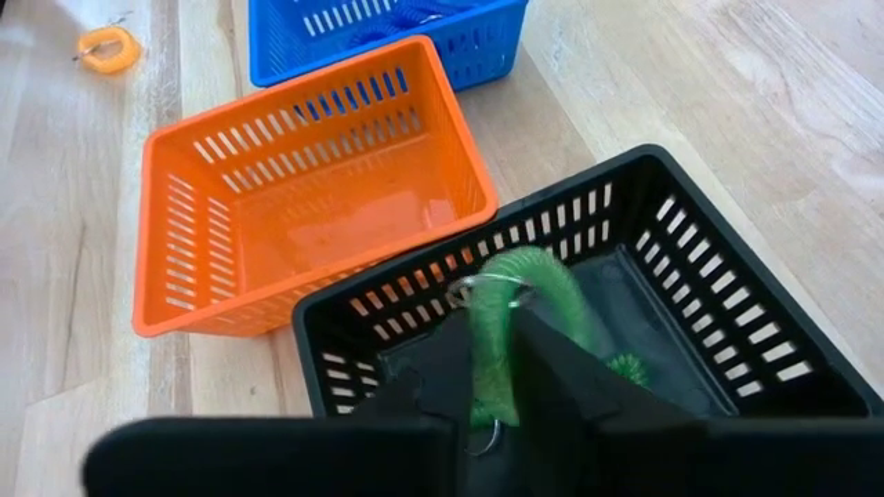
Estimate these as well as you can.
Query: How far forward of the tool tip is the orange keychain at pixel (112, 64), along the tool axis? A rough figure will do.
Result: ~28 centimeters.
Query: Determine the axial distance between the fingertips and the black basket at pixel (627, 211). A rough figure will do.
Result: ~8 centimeters.
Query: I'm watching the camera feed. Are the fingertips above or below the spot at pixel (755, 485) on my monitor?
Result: Above.
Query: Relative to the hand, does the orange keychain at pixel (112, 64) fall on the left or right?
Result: Left.
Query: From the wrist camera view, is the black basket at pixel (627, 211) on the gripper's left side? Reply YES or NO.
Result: NO.
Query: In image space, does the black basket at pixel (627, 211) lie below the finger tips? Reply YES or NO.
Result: NO.
